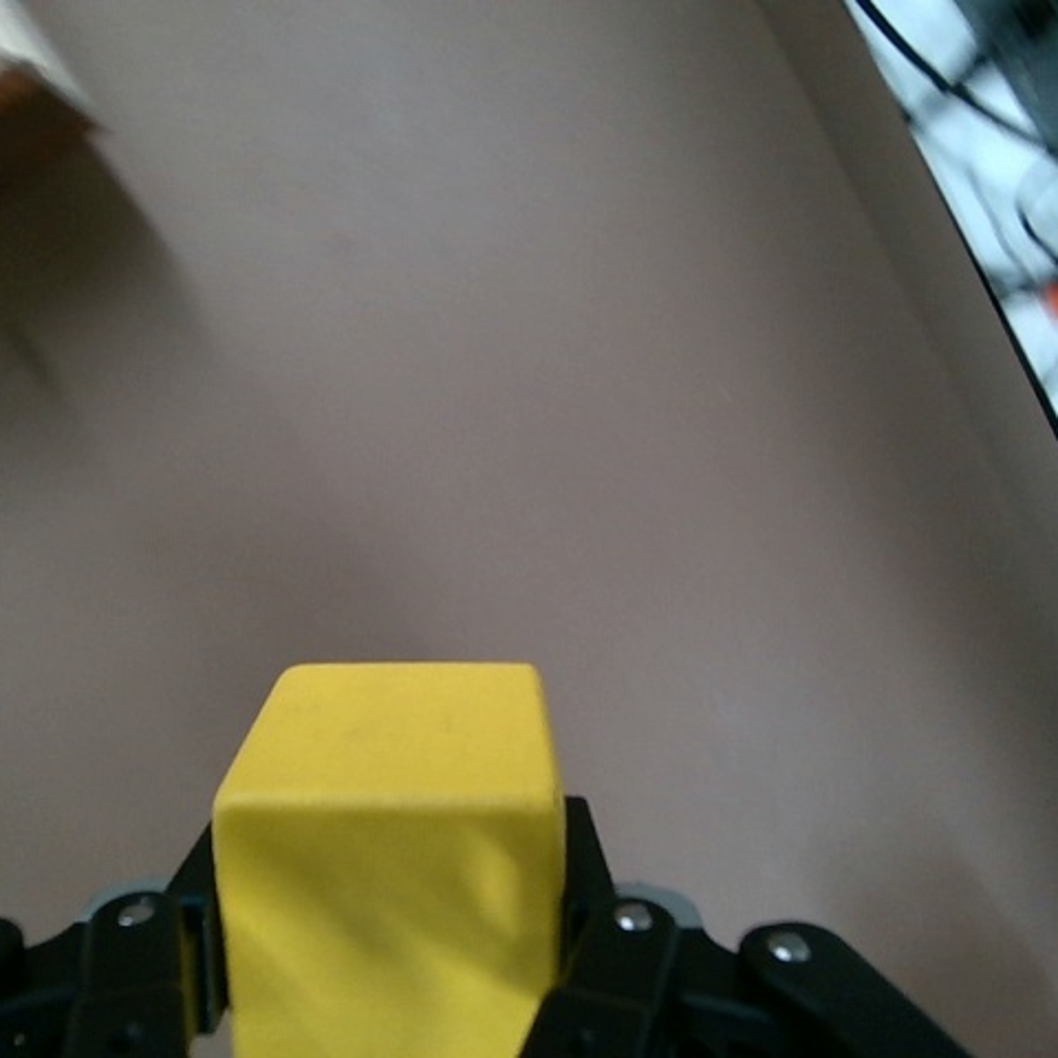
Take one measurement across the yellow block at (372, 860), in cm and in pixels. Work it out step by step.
Actual size ≈ 5.0 cm
Endpoints: (217, 860), (563, 860)
Apparent size = 563 − 217 = 346 px
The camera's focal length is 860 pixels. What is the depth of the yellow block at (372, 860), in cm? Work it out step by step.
Depth = focal length × actual size ÷ apparent size = 860 × 5.0 ÷ 346 = 12.4 cm
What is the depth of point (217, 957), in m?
0.125
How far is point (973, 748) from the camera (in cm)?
54.6
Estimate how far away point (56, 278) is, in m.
0.460
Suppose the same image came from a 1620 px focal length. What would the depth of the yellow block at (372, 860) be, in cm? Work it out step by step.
Depth = focal length × actual size ÷ apparent size = 1620 × 5.0 ÷ 346 = 23.4 cm
